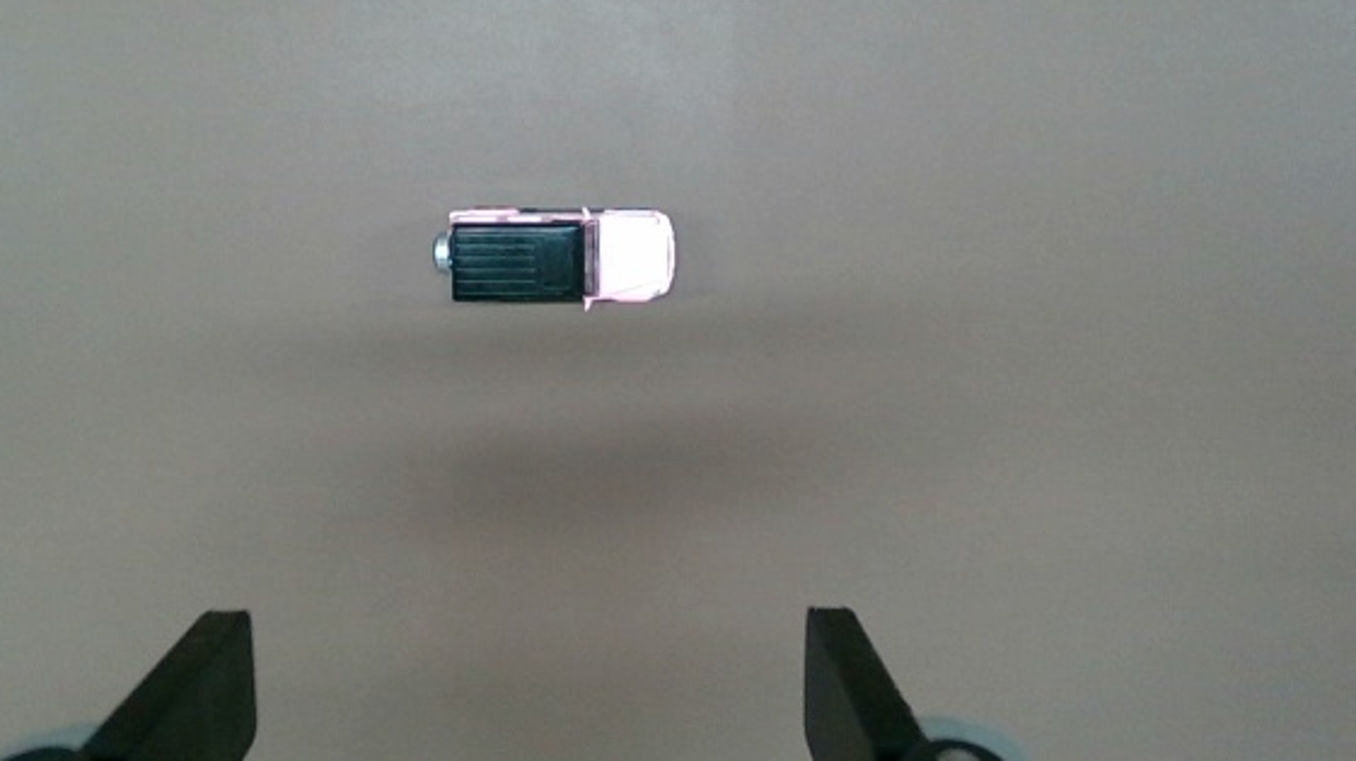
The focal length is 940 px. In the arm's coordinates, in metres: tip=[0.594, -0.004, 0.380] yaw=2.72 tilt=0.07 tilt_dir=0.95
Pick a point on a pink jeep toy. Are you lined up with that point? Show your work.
Pink jeep toy: pixel (557, 257)
Spot straight below the gripper: (580, 287)
Offset right in the picture ≈ -0.012 m
Offset up in the picture ≈ 0.017 m
Picture right, in the arm's axes = (cos(yaw), sin(yaw)) = (cos(2.72), sin(2.72)) = (-0.912, 0.409)
Picture up, in the arm's axes = (-sin(yaw), cos(yaw)) = (-0.409, -0.912)
Move = offset right · picture right + offset up · picture up = -0.012 · (-0.912, 0.409) + 0.017 · (-0.409, -0.912) = (0.004, -0.020) m
Target = tip + move = (0.594, -0.004) + (0.004, -0.020) = (0.598, -0.024) m
Length of the move = √(0.004² + (-0.020)²) = 0.02040 m
Lined up (within 0.02 m)? 0.02040 ≥ 0.02, so no
